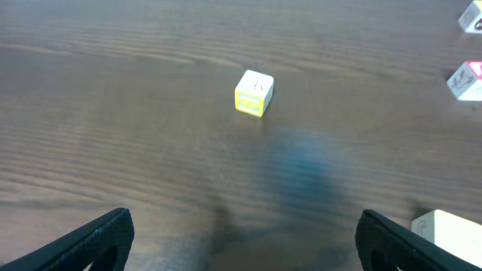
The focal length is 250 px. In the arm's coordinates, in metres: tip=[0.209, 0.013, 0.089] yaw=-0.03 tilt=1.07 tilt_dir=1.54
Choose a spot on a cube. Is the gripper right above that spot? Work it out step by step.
Cube: pixel (253, 90)
Going straight down, the gripper lands at: (240, 262)
Gap right in the image ~ 0.011 m
Gap up in the image ~ 0.143 m
Image right, in the arm's axes = (cos(yaw), sin(yaw)) = (cos(-0.03), sin(-0.03)) = (1.000, -0.030)
Image up, in the arm's axes = (-sin(yaw), cos(yaw)) = (0.030, 1.000)
Move = gap right * image right + gap up * image up = 0.011 * (1.000, -0.030) + 0.143 * (0.030, 1.000) = (0.015, 0.143) m
Goal = tip + move = (0.209, 0.013) + (0.015, 0.143) = (0.224, 0.156) m
Length of the move = sqrt(0.015**2 + 0.143**2) = 0.144 m
Lined up (within 0.02 m)? 0.144 >= 0.02, so no
